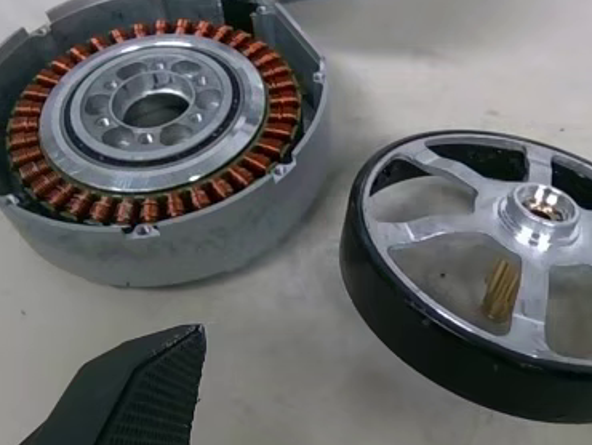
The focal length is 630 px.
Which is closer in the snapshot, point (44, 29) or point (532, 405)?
point (532, 405)

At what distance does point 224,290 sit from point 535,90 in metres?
0.119

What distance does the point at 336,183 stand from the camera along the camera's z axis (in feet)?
0.602

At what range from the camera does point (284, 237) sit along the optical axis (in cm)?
17.3

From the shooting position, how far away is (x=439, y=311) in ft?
0.391

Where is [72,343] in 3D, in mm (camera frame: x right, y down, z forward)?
(-55, 30, 158)

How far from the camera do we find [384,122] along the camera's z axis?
0.196 meters

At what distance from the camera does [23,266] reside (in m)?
0.174

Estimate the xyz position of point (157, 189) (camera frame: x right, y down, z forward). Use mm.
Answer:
(-33, -8, 157)

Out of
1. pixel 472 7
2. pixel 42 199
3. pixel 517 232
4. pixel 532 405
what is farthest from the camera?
pixel 472 7

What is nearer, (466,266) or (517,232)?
(517,232)

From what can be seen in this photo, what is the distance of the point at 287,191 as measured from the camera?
156mm

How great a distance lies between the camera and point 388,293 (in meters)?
0.124

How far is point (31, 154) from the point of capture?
0.553 ft

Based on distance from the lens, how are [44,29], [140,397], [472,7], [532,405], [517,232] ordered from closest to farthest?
1. [140,397]
2. [532,405]
3. [517,232]
4. [44,29]
5. [472,7]

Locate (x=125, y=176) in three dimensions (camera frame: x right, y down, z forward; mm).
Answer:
(-41, -11, 160)

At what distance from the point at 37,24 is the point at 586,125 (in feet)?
0.627

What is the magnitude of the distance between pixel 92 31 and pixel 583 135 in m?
0.152

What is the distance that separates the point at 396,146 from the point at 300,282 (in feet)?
0.139

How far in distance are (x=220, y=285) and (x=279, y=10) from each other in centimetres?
8.1

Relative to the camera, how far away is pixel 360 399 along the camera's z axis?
143 mm

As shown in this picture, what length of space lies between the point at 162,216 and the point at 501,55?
0.129 metres

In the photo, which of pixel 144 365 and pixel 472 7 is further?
pixel 472 7
